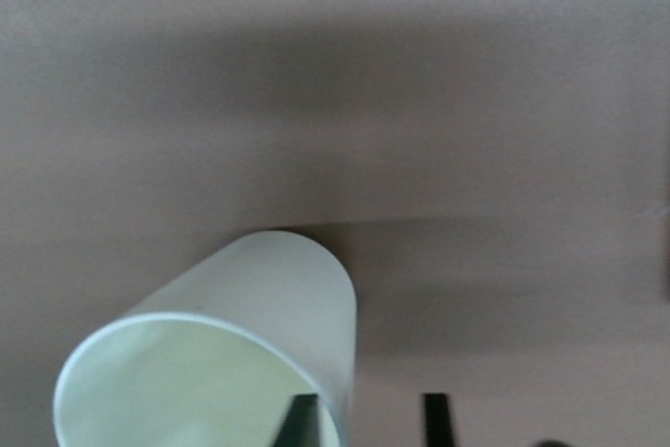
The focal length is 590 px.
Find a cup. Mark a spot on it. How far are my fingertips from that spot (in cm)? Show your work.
Where the fingertips would meet: at (366, 425), depth ~ 16.4 cm
Cup: at (181, 387), depth ~ 18.7 cm
Forward = object depth - fingertip depth = 18.7 - 16.4 = 2.3 cm
Right of the fingertips ~ -6.1 cm
Down from the fingertips ~ -0.4 cm
Total distance = sqrt(forward**2 + right**2 + down**2) = sqrt(2.3**2 + (-6.1)**2 + (-0.4)**2) = 6.5 cm
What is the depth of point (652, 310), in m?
0.212
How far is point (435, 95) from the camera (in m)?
0.192
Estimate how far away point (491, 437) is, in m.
0.236
